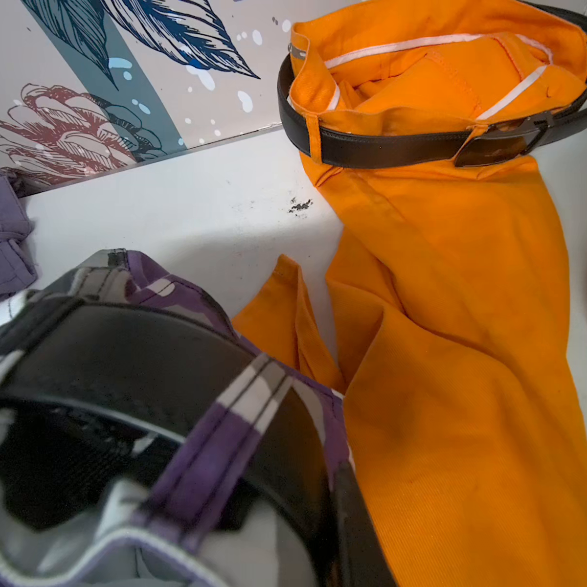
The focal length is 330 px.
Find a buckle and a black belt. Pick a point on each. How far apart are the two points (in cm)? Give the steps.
Buckle: pixel (500, 145), depth ≈ 30.8 cm
Black belt: pixel (359, 151), depth ≈ 30.0 cm
Gap across the image ≈ 13.3 cm
Depth gap = 30.8 - 30.0 = 0.8 cm
Distance = √(gap across the image² + depth gap²) = √(13.3² + 0.8²) = 13.3 cm
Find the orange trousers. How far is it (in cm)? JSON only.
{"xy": [447, 274], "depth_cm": 24.7}
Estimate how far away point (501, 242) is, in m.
0.250
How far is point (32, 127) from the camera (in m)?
0.476
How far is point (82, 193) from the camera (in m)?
0.484
